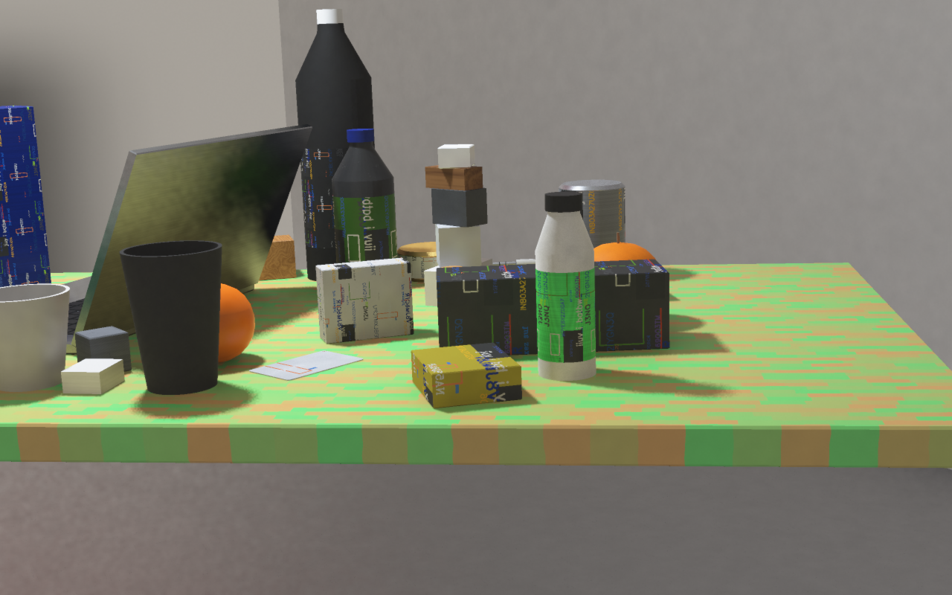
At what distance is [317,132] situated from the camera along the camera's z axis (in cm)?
144.3

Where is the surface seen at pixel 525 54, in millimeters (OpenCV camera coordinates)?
(179, -878, 4573)

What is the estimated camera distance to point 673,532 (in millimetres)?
2985

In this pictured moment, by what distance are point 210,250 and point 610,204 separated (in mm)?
528

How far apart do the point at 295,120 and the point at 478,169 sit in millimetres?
4918

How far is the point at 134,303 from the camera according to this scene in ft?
3.29

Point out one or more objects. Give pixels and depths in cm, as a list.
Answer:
- box (512, 312): 109.5 cm

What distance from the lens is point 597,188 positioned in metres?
1.38

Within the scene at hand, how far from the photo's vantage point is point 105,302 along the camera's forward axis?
116.4cm

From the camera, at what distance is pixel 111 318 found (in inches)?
46.76

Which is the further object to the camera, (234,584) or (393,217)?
(234,584)

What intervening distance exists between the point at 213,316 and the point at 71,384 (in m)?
0.13

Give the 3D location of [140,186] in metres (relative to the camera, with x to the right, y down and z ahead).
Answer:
(-0.297, -0.099, 1.123)

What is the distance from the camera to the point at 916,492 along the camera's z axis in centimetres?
318.7

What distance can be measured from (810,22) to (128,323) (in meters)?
2.73

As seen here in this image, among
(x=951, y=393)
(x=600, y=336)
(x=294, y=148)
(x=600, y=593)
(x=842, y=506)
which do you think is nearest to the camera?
(x=951, y=393)

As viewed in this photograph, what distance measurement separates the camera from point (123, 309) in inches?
47.24

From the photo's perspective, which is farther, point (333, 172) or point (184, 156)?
point (333, 172)
